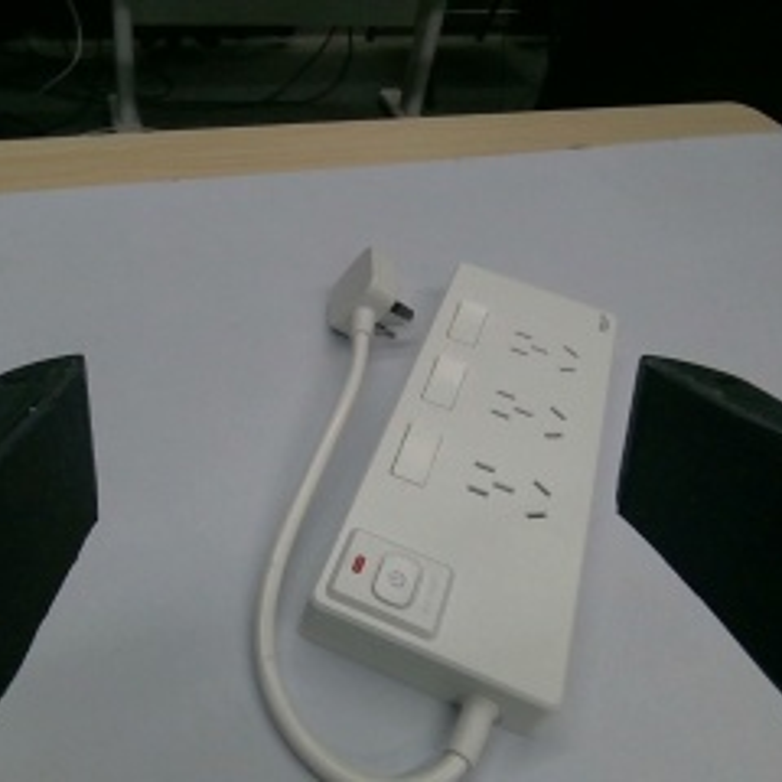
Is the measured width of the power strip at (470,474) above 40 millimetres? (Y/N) Y
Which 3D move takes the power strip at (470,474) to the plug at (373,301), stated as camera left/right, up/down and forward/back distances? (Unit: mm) left by 33 millimetres; up by 75 millimetres; forward by 58 millimetres
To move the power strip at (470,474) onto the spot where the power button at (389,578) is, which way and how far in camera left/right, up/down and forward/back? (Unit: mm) left by 36 millimetres; down by 31 millimetres; back by 38 millimetres
